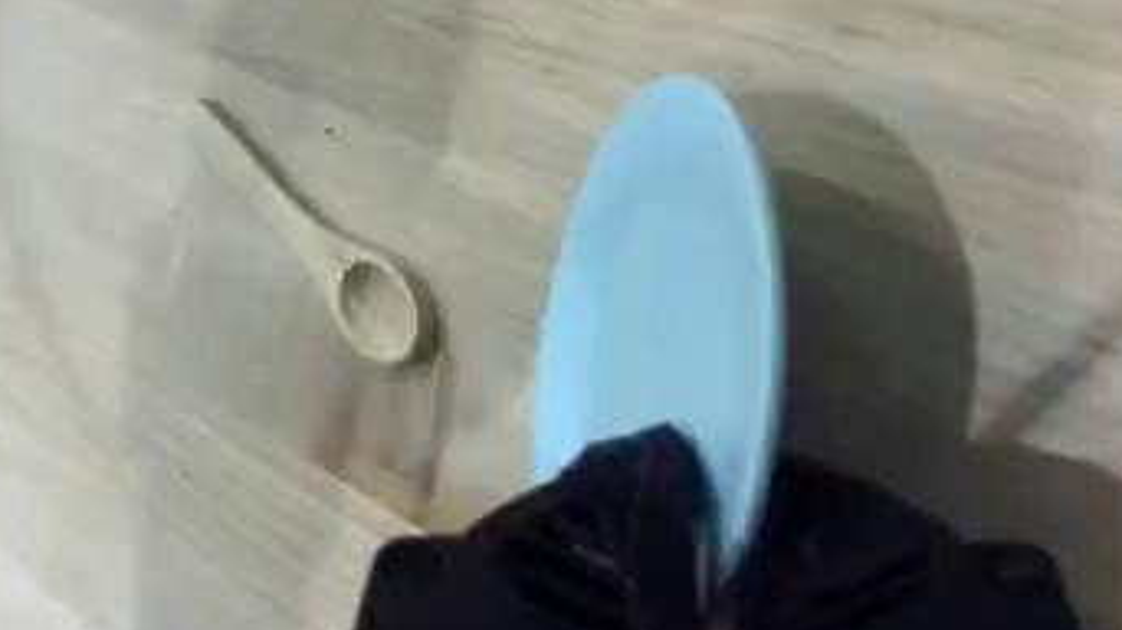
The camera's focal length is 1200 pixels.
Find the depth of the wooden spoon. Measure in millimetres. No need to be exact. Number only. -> 303
